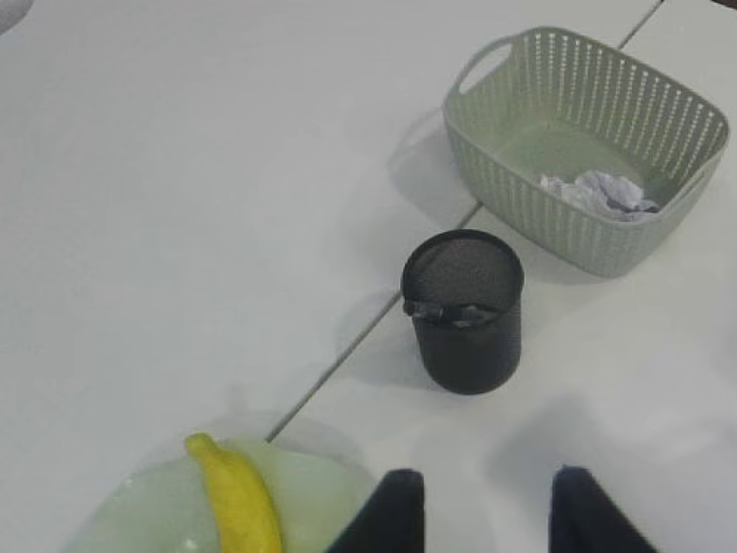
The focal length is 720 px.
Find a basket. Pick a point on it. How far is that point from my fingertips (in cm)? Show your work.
Where the fingertips would meet: at (487, 521), depth ≈ 12.0 cm
Basket: at (591, 147), depth ≈ 67.8 cm
Ahead = object depth - fingertip depth = 67.8 - 12.0 = 55.8 cm
Right of the fingertips ≈ 10.7 cm
Down from the fingertips ≈ -20.1 cm
Total distance = √(ahead² + right² + down²) = √(55.8² + 10.7² + (-20.1)²) = 60.3 cm
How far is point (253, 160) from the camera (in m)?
0.697
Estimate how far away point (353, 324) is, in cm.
60.0
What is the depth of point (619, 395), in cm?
55.5
